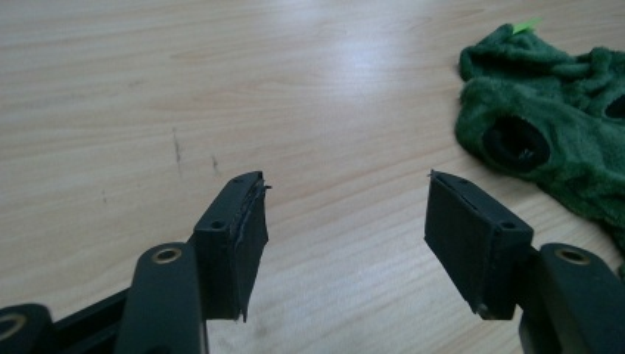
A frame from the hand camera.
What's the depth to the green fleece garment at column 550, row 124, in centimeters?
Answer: approx. 21 cm
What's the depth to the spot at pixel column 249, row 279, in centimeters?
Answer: approx. 8 cm
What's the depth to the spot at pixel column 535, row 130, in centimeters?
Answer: approx. 19 cm
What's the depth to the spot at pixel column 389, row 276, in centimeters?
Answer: approx. 17 cm
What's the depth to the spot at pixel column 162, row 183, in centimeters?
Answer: approx. 19 cm
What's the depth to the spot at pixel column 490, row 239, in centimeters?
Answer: approx. 7 cm
